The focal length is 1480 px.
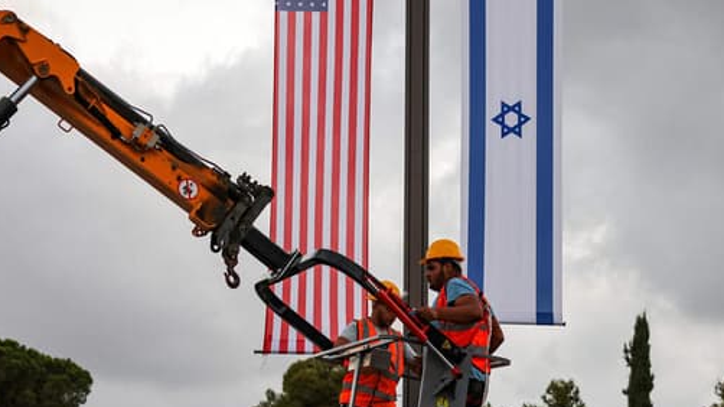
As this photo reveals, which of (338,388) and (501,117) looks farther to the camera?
(338,388)

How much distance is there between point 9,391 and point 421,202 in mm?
53258

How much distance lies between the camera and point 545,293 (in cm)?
1347

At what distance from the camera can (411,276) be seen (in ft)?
41.6

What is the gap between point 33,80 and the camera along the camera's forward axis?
473 inches

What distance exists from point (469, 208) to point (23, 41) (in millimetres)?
4243

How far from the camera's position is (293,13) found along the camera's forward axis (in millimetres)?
14242

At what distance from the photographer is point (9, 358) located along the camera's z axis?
2495 inches

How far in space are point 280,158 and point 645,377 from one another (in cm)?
4667

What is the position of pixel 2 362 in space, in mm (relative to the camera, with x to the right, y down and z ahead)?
(-15187, 6731, 63349)

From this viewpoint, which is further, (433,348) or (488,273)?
(488,273)

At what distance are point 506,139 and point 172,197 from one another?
3318 millimetres

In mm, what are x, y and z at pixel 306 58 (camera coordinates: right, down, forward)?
(-526, -1375, 14090)

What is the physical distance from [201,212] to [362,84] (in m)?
2.74

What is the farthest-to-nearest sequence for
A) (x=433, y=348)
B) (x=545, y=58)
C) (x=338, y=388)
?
(x=338, y=388)
(x=545, y=58)
(x=433, y=348)

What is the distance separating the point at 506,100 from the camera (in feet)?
45.6

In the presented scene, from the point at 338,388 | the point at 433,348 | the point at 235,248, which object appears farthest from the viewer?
the point at 338,388

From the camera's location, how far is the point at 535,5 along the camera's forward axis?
46.5 ft

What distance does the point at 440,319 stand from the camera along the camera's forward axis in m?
9.28

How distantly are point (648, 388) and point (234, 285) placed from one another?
1896 inches

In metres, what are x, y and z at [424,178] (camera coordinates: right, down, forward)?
(0.56, -0.22, 13.14)

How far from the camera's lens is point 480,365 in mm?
9365

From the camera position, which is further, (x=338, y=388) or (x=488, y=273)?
(x=338, y=388)
